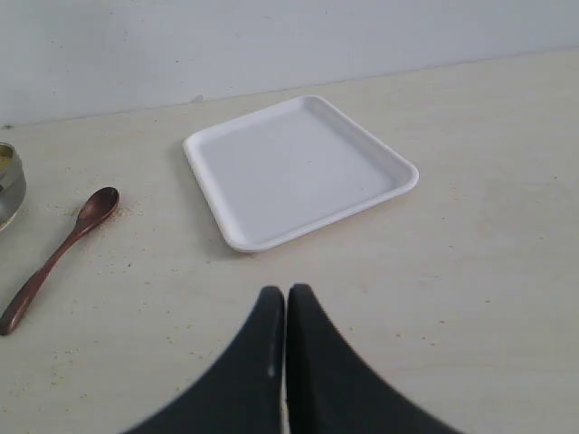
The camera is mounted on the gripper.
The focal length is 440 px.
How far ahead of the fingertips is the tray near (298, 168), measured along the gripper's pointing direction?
36.6 cm
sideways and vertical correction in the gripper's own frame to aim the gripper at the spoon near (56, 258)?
left: 21.1 cm, down: 12.7 cm
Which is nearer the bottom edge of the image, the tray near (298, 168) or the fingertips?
the fingertips
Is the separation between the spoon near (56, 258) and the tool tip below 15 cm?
no
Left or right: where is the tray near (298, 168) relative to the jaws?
right
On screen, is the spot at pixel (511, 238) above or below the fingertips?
above
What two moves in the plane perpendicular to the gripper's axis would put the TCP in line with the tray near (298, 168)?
right: 1.7 cm, down: 6.8 cm
